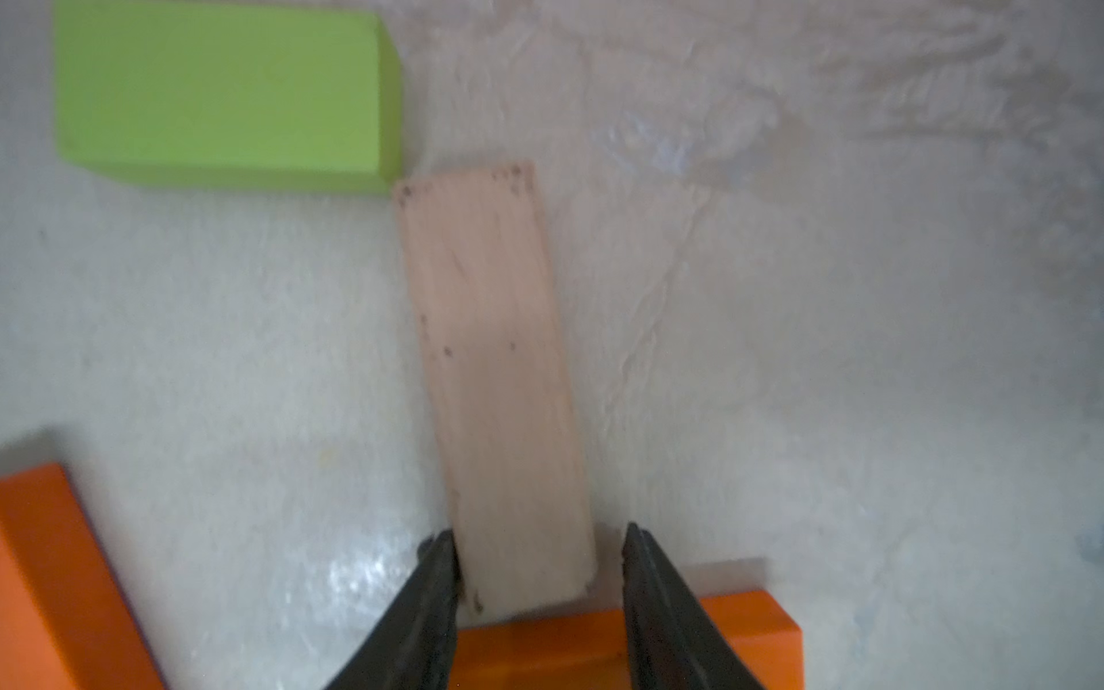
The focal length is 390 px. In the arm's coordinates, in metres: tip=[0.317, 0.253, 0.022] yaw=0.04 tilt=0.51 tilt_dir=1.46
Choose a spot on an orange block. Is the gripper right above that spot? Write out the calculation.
Orange block: at (558, 652)
Where the gripper would land: (548, 563)
Offset right in the image ~ 0.002 m
Offset up in the image ~ -0.018 m
Image right, in the arm's axes = (cos(yaw), sin(yaw)) = (cos(0.04), sin(0.04)) = (0.999, 0.040)
Image up, in the arm's axes = (-sin(yaw), cos(yaw)) = (-0.040, 0.999)
Move = offset right * image right + offset up * image up = 0.002 * (0.999, 0.040) + (-0.018) * (-0.040, 0.999) = (0.003, -0.018) m
Target = tip + move = (0.317, 0.253) + (0.003, -0.018) = (0.320, 0.235) m
Distance to move = sqrt(0.003**2 + (-0.018)**2) = 0.018 m
Lined up (within 0.02 m)? 0.018 < 0.02, so yes
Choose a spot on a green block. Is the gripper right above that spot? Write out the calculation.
Green block: at (243, 96)
Where the gripper would land: (548, 563)
Offset right in the image ~ -0.063 m
Offset up in the image ~ 0.095 m
Image right, in the arm's axes = (cos(yaw), sin(yaw)) = (cos(0.04), sin(0.04)) = (0.999, 0.040)
Image up, in the arm's axes = (-sin(yaw), cos(yaw)) = (-0.040, 0.999)
Move = offset right * image right + offset up * image up = -0.063 * (0.999, 0.040) + 0.095 * (-0.040, 0.999) = (-0.067, 0.092) m
Target = tip + move = (0.317, 0.253) + (-0.067, 0.092) = (0.250, 0.345) m
Distance to move = sqrt((-0.067)**2 + 0.092**2) = 0.114 m
Lined up (within 0.02 m)? 0.114 >= 0.02, so no
